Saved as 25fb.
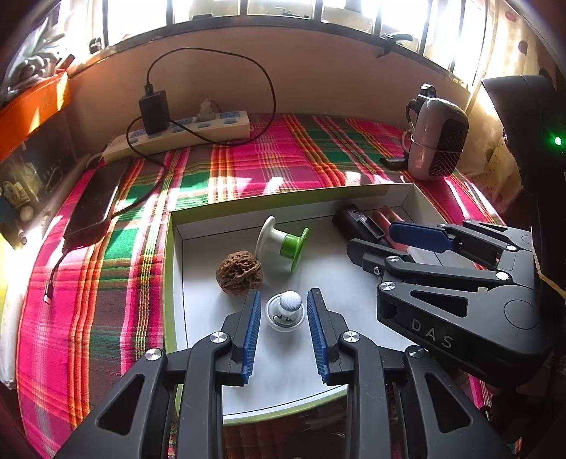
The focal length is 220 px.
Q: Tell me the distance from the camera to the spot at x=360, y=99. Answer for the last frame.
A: Somewhere near 0.395 metres.
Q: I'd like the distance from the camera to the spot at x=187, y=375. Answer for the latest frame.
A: 0.056 metres.
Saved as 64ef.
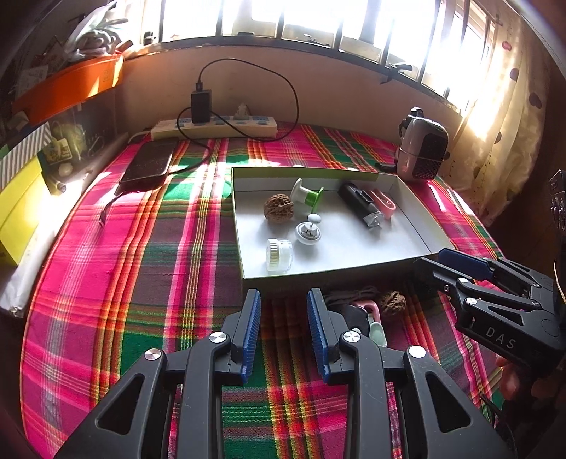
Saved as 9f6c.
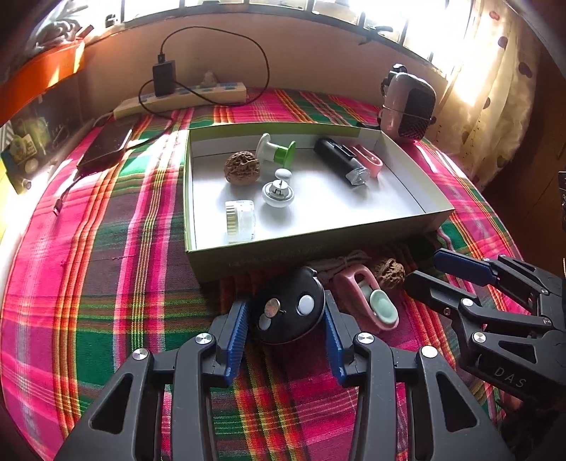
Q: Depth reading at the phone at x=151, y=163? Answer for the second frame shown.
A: About 0.267 metres.
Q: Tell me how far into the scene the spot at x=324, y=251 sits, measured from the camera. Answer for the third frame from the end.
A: About 0.179 metres from the camera.
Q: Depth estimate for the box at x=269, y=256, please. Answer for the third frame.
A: 0.126 metres.
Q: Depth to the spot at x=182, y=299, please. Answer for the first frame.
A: Its depth is about 0.142 metres.
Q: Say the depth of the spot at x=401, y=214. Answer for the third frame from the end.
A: About 0.218 metres.
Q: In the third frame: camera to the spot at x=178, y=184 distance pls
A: Approximately 0.180 metres.
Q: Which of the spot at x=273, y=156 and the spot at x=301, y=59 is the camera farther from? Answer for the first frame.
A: I'd go with the spot at x=301, y=59.
